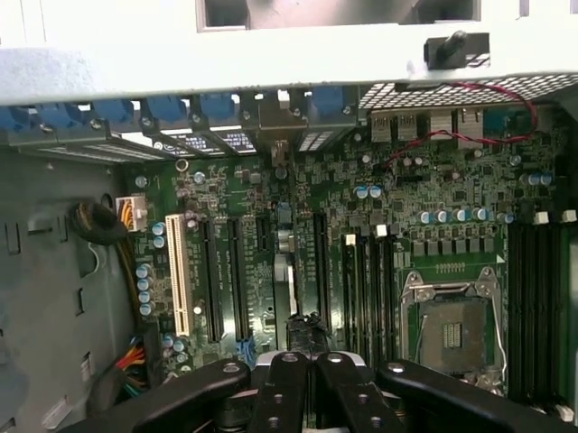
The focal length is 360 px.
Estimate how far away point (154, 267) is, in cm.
25.6
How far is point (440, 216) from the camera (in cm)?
25.1
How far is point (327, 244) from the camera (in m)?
0.256
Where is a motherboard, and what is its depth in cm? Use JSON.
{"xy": [396, 252], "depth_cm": 26.0}
